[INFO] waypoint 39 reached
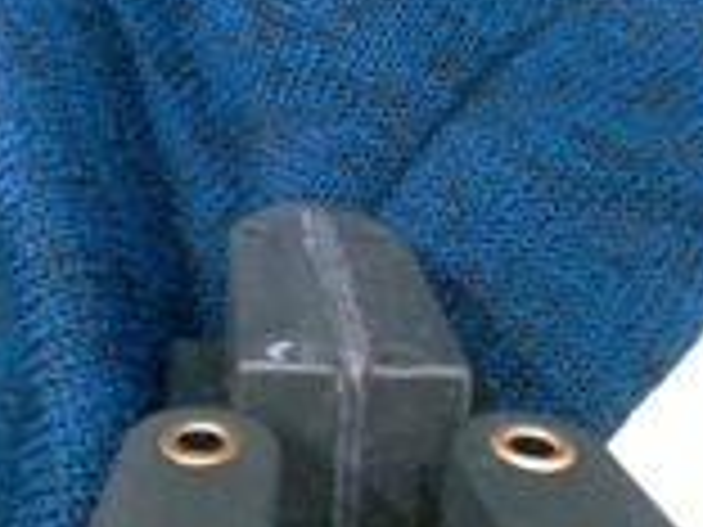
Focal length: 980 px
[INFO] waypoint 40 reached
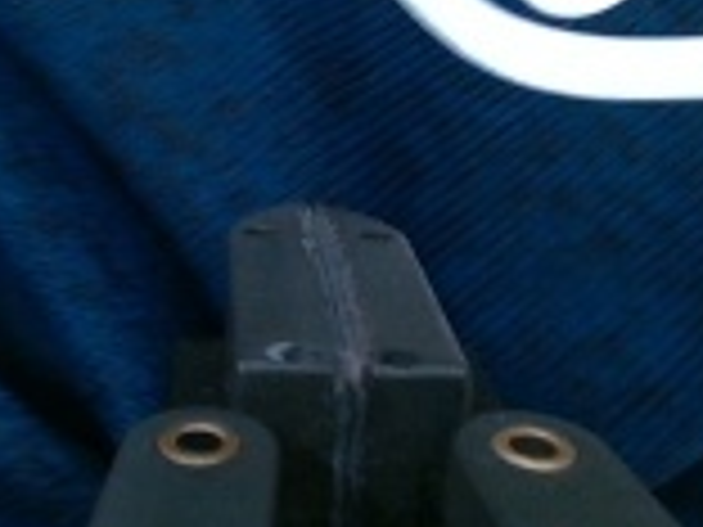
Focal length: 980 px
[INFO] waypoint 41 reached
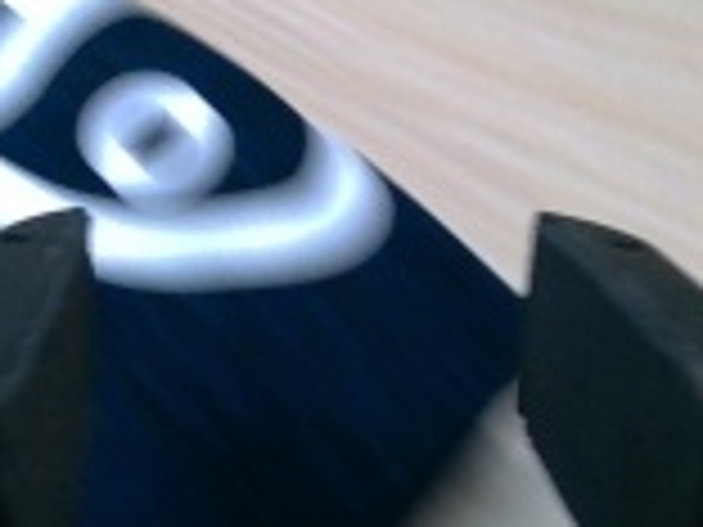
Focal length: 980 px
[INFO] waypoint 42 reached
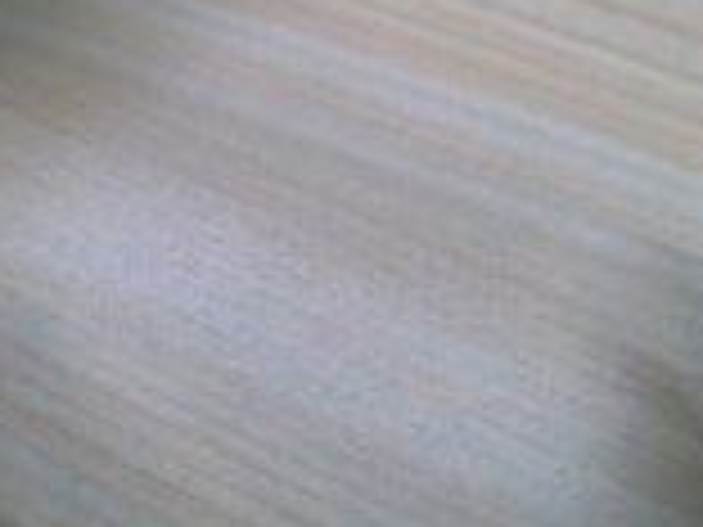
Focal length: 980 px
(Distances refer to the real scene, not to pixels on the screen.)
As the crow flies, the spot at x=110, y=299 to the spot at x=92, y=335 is 5 mm.
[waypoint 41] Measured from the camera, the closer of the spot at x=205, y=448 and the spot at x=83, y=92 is the spot at x=205, y=448.
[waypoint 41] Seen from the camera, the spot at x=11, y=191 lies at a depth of 177 mm.
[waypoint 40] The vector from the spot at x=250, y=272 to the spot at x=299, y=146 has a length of 40 mm.
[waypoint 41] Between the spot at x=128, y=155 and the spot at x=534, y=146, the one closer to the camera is the spot at x=128, y=155.
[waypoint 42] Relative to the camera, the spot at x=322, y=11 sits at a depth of 129 mm.
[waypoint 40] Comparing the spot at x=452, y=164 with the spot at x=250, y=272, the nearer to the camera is the spot at x=250, y=272.
